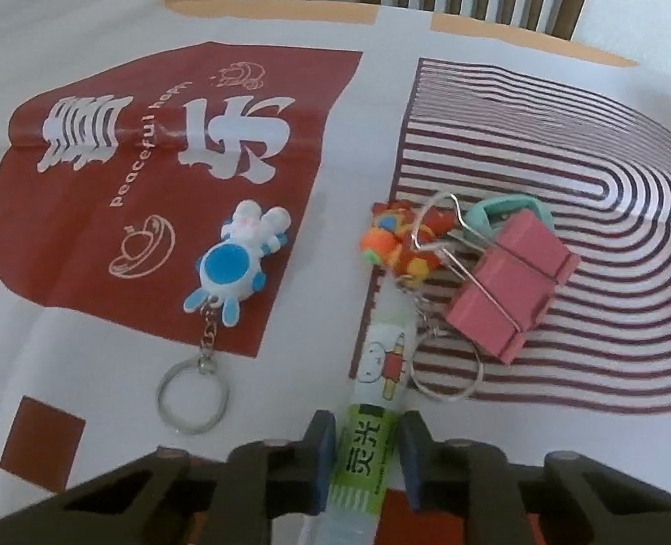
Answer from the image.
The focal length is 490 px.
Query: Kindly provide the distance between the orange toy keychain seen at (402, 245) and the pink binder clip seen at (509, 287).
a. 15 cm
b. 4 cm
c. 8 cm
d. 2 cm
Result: b
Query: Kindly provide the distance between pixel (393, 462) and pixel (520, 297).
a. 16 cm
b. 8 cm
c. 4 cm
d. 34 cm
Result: b
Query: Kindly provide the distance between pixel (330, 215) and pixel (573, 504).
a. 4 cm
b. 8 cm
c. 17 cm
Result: c
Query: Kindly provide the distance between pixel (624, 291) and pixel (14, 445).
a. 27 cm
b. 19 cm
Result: a
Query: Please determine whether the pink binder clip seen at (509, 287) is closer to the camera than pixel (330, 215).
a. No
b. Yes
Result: b
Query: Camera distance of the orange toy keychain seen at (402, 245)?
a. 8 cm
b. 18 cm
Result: b
